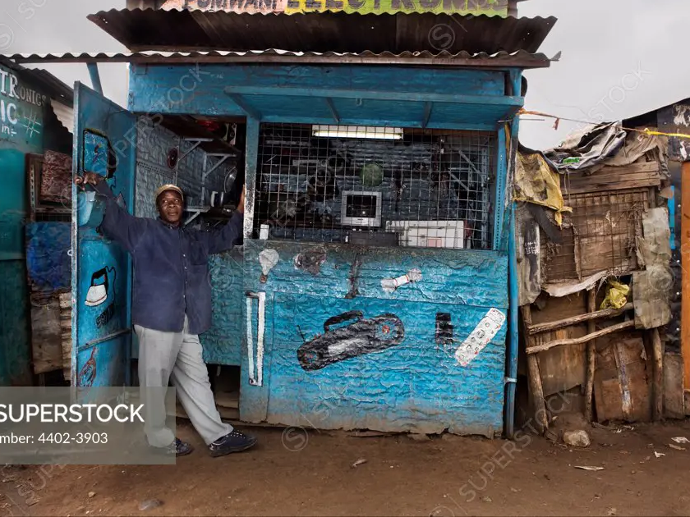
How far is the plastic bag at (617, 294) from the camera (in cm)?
502.7
